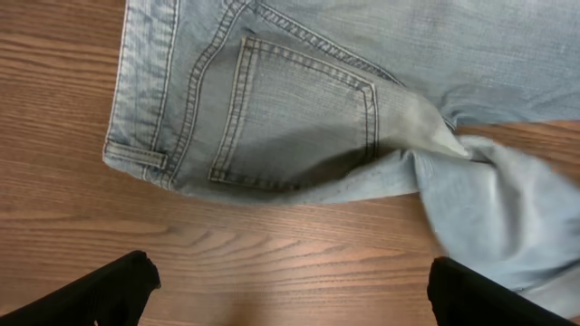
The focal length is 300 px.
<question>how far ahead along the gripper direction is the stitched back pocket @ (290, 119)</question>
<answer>around 7.5 inches</answer>
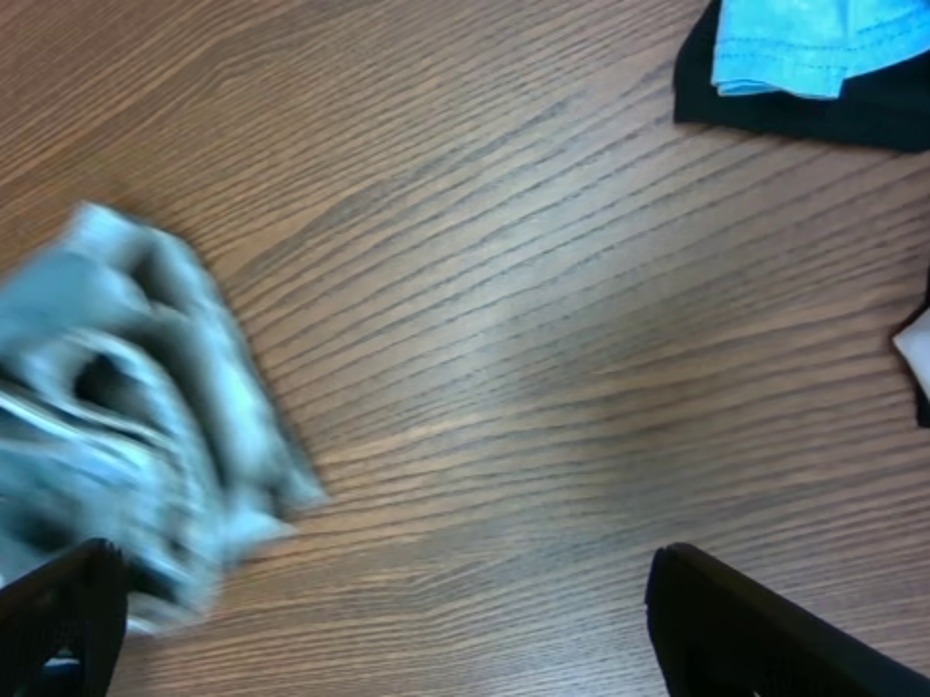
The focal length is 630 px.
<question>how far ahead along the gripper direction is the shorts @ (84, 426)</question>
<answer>around 8.1 inches</answer>
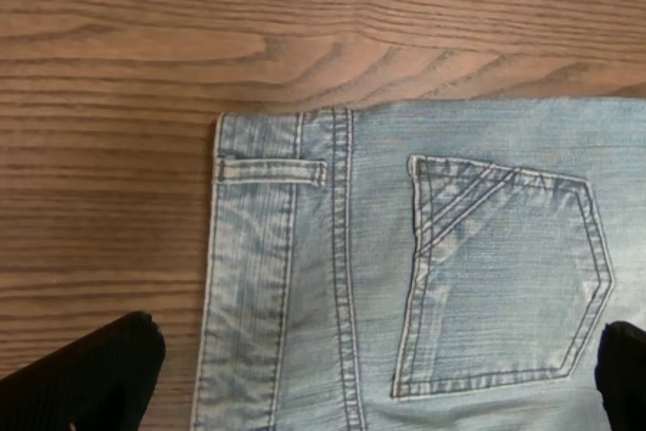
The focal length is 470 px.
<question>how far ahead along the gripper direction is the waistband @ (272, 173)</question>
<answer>around 5.8 inches</answer>
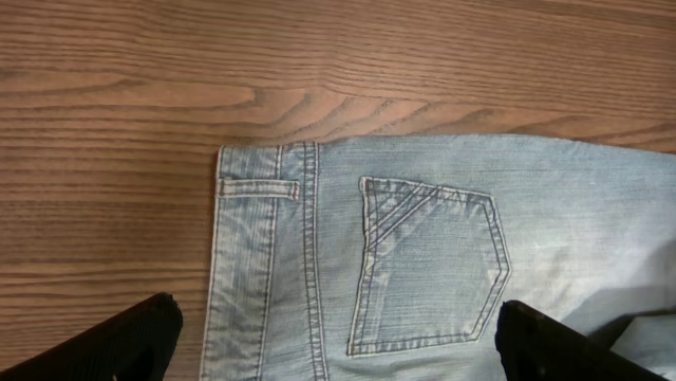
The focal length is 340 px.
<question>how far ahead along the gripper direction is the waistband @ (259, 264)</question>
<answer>around 5.0 inches</answer>
